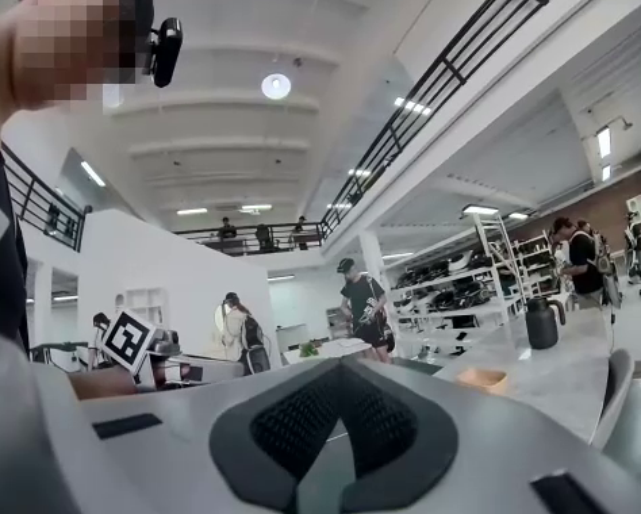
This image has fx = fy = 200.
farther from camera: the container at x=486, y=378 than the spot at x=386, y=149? no
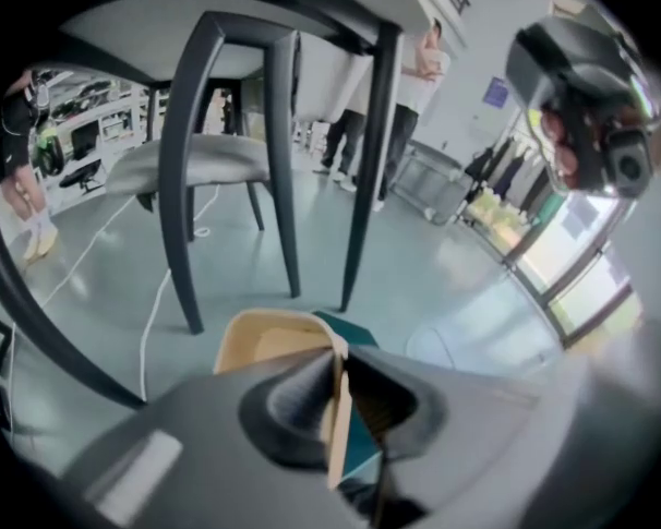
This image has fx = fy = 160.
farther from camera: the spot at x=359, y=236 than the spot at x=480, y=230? no
